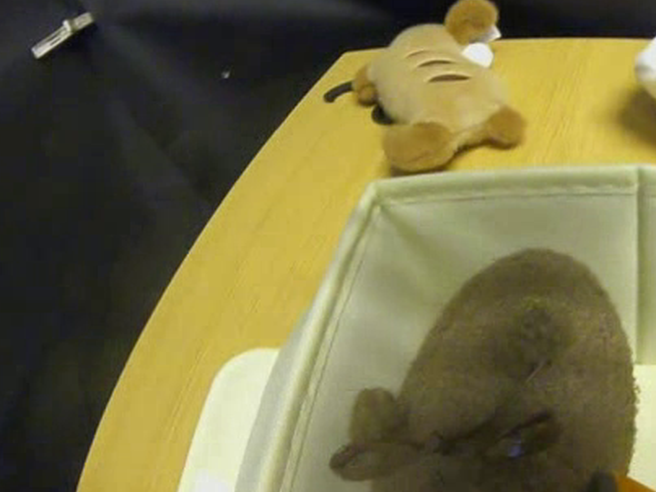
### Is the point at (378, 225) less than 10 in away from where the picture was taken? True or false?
True

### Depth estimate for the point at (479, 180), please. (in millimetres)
176 mm or so.

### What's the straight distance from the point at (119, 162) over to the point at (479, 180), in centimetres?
roughly 78.0 cm

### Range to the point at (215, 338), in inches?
Estimated at 17.1 in.

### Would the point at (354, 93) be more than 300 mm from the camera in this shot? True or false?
True

